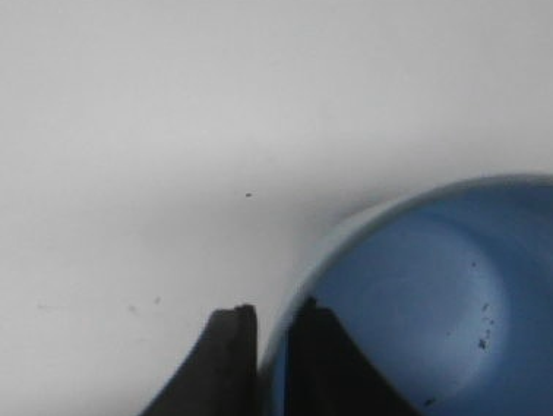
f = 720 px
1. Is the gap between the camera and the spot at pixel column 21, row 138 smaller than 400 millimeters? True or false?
True
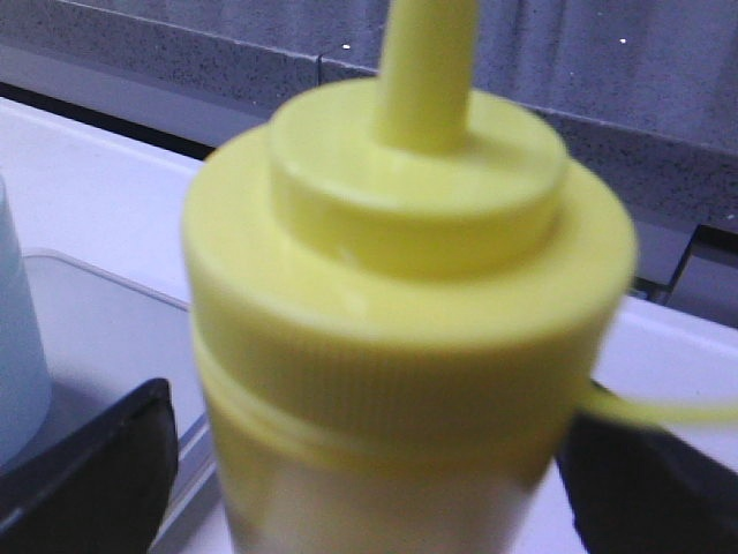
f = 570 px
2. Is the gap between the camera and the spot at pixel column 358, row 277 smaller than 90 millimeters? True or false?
True
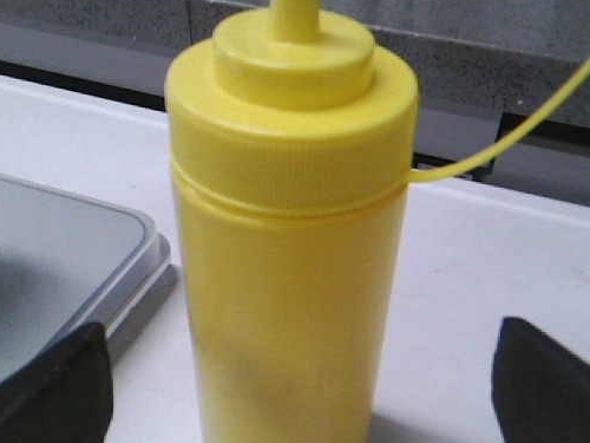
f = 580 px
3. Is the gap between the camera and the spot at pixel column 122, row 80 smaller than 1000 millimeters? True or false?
True
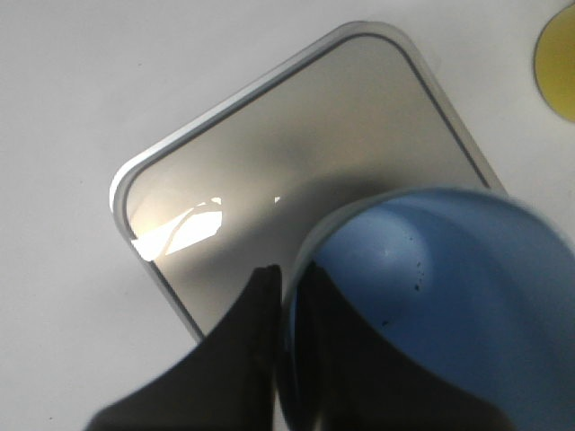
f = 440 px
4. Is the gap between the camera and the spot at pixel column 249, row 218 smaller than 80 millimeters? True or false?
False
